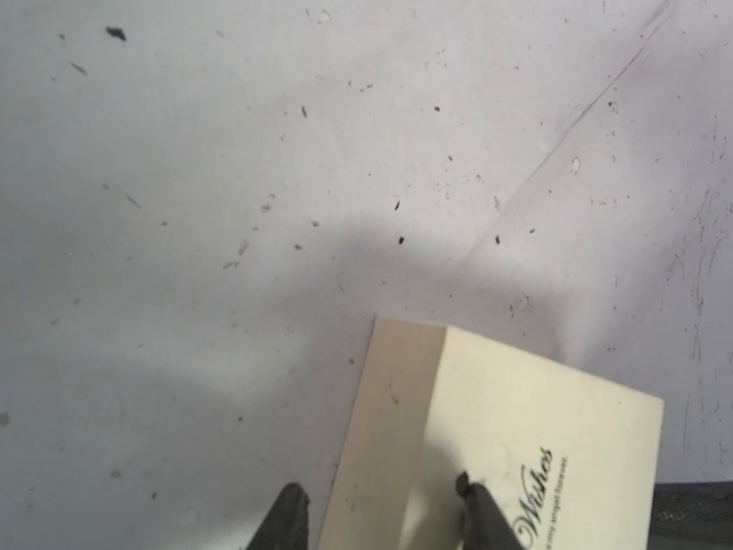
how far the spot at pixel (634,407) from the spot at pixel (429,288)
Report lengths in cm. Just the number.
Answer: 6.4
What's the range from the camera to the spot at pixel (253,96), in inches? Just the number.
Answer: 4.5
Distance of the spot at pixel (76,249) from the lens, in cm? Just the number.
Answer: 9.9
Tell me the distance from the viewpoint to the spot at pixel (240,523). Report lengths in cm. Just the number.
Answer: 11.3
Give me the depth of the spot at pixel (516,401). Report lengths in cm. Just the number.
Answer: 10.4
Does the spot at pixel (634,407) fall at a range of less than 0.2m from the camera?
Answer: Yes.
